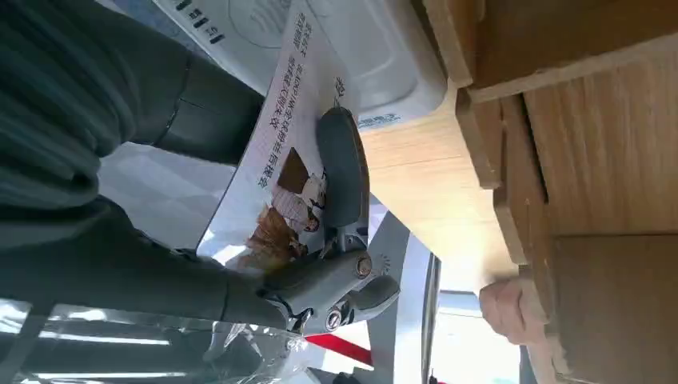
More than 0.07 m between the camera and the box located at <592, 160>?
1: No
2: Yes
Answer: 2
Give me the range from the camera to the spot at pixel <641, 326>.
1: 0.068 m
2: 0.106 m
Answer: 2
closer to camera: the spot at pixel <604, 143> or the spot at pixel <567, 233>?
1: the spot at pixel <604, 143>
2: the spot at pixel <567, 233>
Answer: 1
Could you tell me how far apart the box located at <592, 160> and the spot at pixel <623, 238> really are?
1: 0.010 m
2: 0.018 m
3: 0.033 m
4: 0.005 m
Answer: 3
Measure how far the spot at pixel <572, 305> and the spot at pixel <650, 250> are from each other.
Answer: 0.031 m
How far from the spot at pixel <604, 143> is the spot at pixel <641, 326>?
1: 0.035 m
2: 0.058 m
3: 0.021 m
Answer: 2
